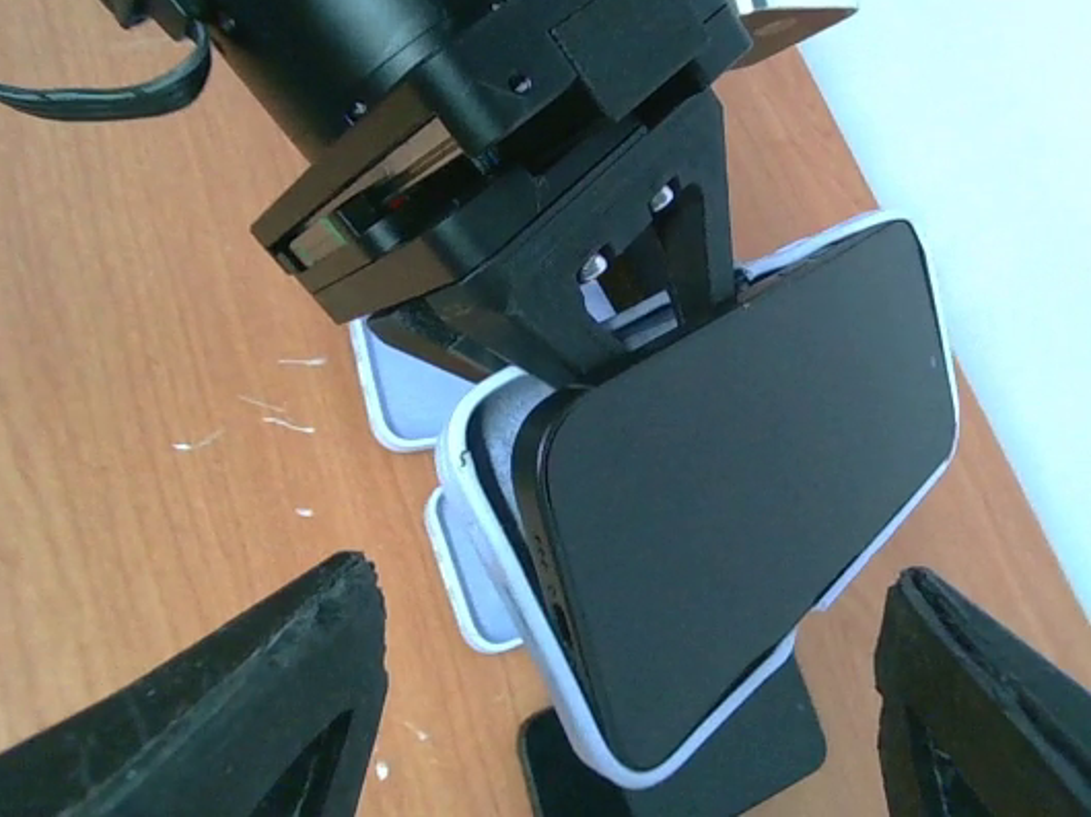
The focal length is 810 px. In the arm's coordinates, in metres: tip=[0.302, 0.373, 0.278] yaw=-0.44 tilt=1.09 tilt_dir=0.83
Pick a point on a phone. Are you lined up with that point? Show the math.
Phone: at (705, 488)
Spot straight below the gripper: (287, 720)
Gap right in the picture ≈ 0.035 m
Gap up in the picture ≈ 0.029 m
Picture right, in the arm's axes = (cos(yaw), sin(yaw)) = (cos(-0.44), sin(-0.44)) = (0.905, -0.426)
Picture up, in the arm's axes = (-sin(yaw), cos(yaw)) = (0.426, 0.905)
Move = gap right × picture right + gap up × picture up = 0.035 × (0.905, -0.426) + 0.029 × (0.426, 0.905) = (0.044, 0.011) m
Target = tip + move = (0.302, 0.373) + (0.044, 0.011) = (0.346, 0.384) m
Distance to move = √(0.044² + 0.011²) = 0.045 m
Lined up (within 0.02 m)? 0.045 ≥ 0.02, so no
